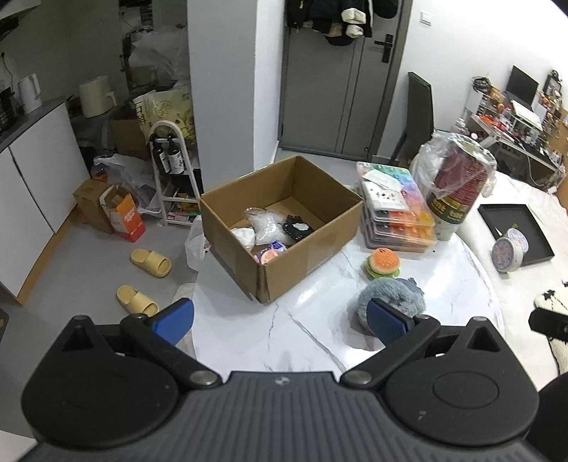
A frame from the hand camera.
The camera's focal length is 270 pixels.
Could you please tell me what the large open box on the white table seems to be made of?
It seems to be made of brown cardboard.
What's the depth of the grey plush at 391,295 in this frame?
31.9 cm
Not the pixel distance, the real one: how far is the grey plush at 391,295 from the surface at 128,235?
133.2 cm
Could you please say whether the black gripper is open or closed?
The gripper is open, with a gap between its two fingers.
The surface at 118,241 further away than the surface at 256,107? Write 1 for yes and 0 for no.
1
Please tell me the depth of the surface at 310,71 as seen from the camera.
151.6 cm
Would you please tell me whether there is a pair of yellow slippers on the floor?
Yes, there is.
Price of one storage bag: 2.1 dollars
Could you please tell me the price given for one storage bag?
The price given for one storage bag is 2.1 dollars.
